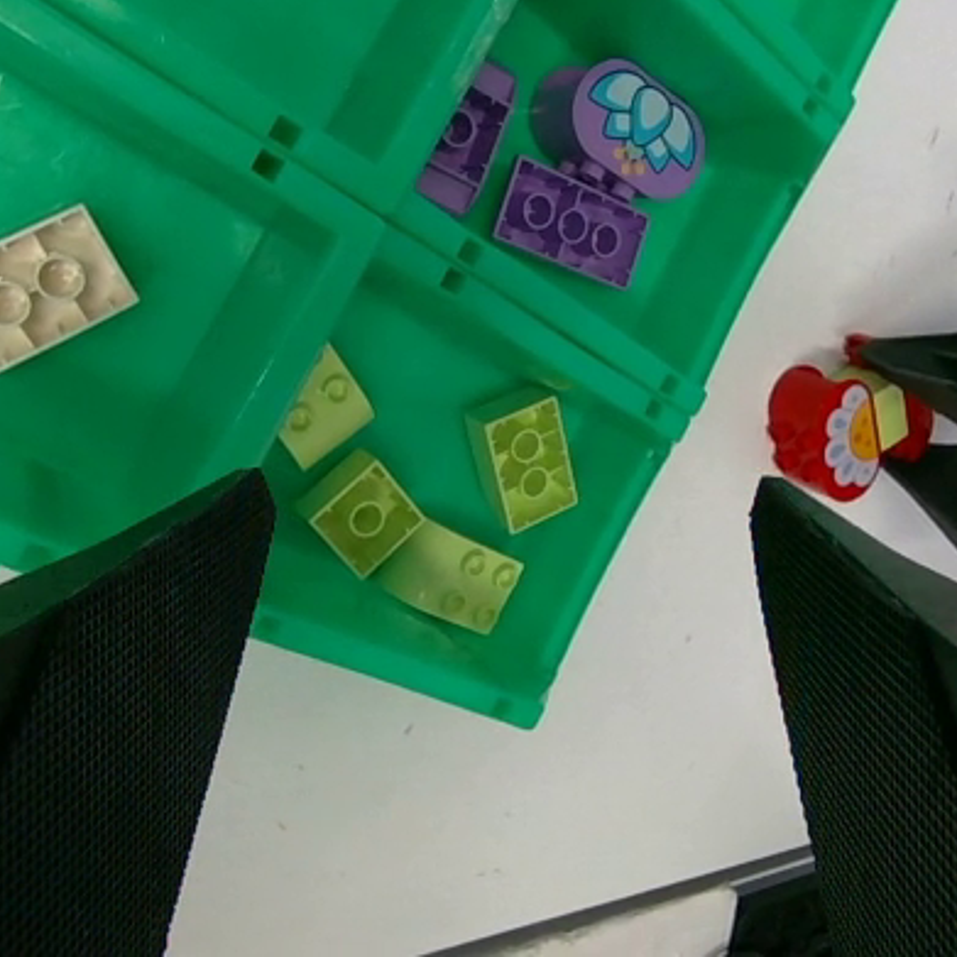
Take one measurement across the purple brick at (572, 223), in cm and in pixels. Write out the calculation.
Real size ≈ 3.0 cm
Endpoints: (557, 261), (587, 186)
Apparent size = sqrt((587 - 557)^2 + (261 - 186)^2) = 81 px
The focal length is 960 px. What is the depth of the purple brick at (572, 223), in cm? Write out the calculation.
Distance = focal length * real size / apparent size = 960 * 3.0 / 81 = 35.6 cm
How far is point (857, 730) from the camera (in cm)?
10.0
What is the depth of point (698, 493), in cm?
44.9
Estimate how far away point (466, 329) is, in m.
0.317
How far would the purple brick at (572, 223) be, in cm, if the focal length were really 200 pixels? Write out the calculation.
Distance = focal length * real size / apparent size = 200 * 3.0 / 81 = 7.4 cm
